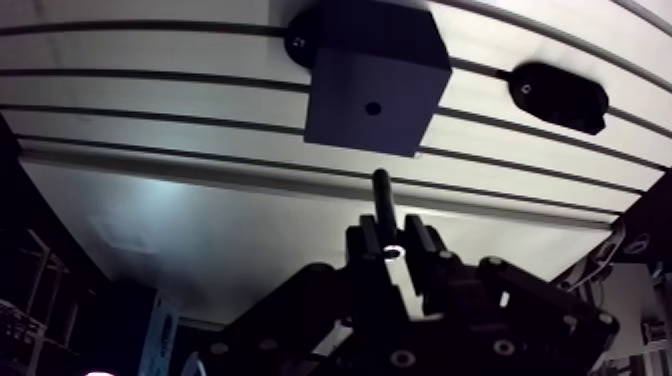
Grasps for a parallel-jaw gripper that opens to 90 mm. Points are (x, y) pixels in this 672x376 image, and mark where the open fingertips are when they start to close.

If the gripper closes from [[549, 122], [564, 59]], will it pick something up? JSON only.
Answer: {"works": true}

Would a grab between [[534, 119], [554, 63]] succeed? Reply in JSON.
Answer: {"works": true}

